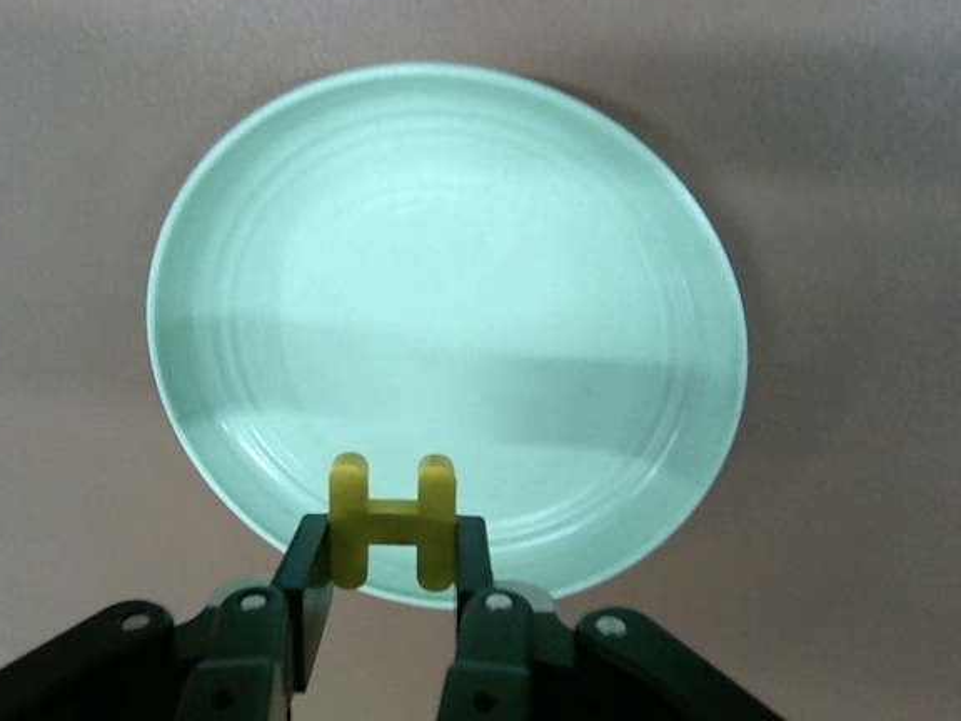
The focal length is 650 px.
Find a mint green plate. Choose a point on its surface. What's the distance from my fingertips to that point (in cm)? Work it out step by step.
Where the fingertips would meet: at (391, 572), depth ≈ 16.4 cm
Mint green plate: at (421, 261), depth ≈ 22.0 cm
Forward = object depth - fingertip depth = 22.0 - 16.4 = 5.6 cm
Right of the fingertips ≈ 0.7 cm
Down from the fingertips ≈ -8.5 cm
Straight-line distance = √(forward² + right² + down²) = √(5.6² + 0.7² + (-8.5)²) = 10.2 cm
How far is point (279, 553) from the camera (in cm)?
29.6
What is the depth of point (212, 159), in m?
0.200
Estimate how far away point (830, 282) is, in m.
0.207
